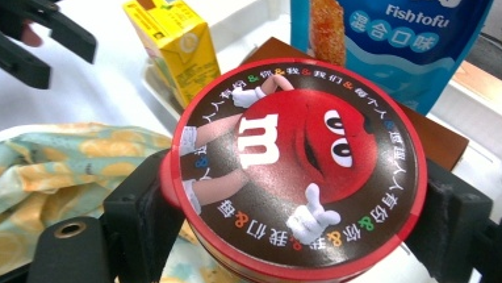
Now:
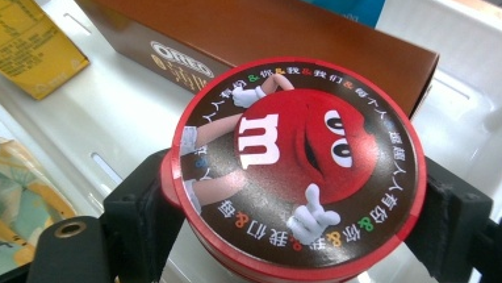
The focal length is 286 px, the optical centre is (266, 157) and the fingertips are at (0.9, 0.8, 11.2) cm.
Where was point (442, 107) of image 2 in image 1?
[472, 166]
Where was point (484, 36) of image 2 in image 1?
out of view
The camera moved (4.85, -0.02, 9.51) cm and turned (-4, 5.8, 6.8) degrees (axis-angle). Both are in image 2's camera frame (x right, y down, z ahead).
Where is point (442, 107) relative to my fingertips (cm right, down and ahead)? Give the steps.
Same point in image 1: (472, 166)
Lens distortion: small
Without the rotation = (472, 166) rotated by (4, -5.8, -6.8) degrees = (430, 125)
Shift in y = 125 − 107 = 18 px
Pixels from centre = 125 − 157 = -32 px
Depth = (focal length × move down − pixels from centre × move ahead) / shift = (286 × (-0.02) − (-32) × 9.51) / 18 = (-5.72 − (-304.32)) / 18 = 298.6 / 18 = 16.6 cm
Right of the camera = (x − centre x) × depth / focal length = (442 − 266) × 16.6 / 286 = 10.2 cm
Down from the camera = (y − centre y) × depth / focal length = (107 − 157) × 16.6 / 286 = -2.9 cm
Offset = (right, down, depth) − fingertips = (10.2, -2.9, 16.6) − (0.9, 0.8, 11.2) = (9.3, -3.7, 5.4) cm
Between the fingers? no
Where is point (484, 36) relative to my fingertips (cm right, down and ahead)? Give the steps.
Same point in image 1: out of view, so can't triangulate
Depth by eye ≈ 15.5 cm
Right of the camera = (x − centre x) × depth / focal length = (484 − 266) × 15.5 / 286 = 11.8 cm
Down from the camera = (y − centre y) × depth / focal length = (36 − 157) × 15.5 / 286 = -6.6 cm
Offset = (right, down, depth) − fingertips = (11.8, -6.6, 15.5) − (0.9, 0.8, 11.2) = (10.9, -7.4, 4.3) cm
Between the fingers? no
